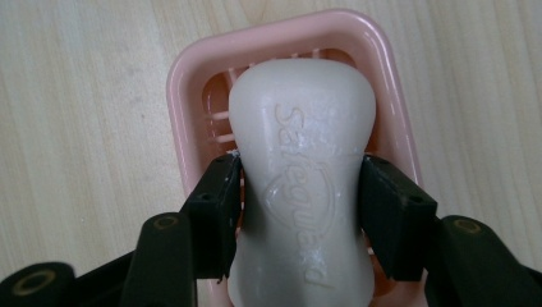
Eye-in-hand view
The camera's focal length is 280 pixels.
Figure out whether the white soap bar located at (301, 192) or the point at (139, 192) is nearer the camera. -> the white soap bar located at (301, 192)
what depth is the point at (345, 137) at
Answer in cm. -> about 7.4 centimetres
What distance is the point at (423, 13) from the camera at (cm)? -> about 12.7 centimetres
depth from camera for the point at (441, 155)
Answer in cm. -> about 12.8 centimetres
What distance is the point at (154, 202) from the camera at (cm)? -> about 13.4 centimetres
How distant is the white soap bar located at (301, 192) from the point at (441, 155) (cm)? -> about 9.1 centimetres
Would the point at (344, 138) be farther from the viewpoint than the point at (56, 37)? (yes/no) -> no
